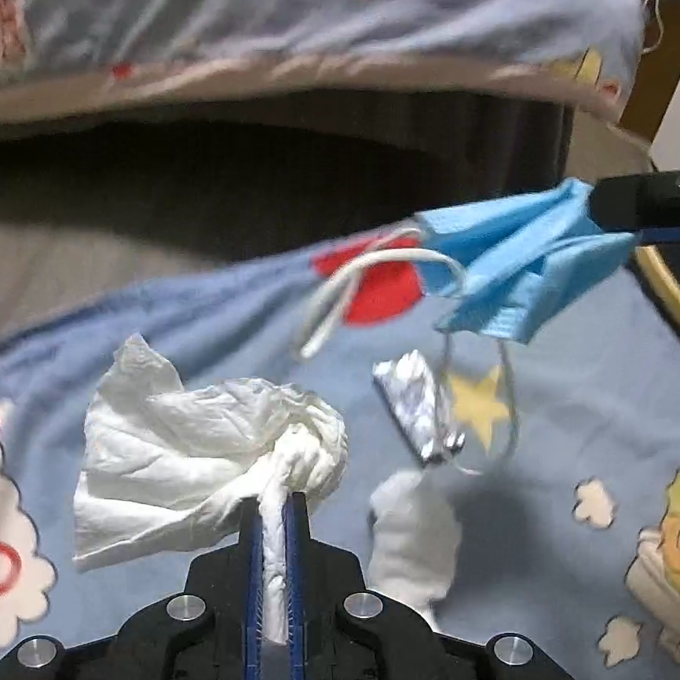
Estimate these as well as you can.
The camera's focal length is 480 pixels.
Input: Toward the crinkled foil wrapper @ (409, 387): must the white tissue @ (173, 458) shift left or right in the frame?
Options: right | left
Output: right
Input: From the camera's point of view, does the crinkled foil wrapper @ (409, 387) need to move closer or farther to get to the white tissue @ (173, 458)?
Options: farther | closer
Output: closer
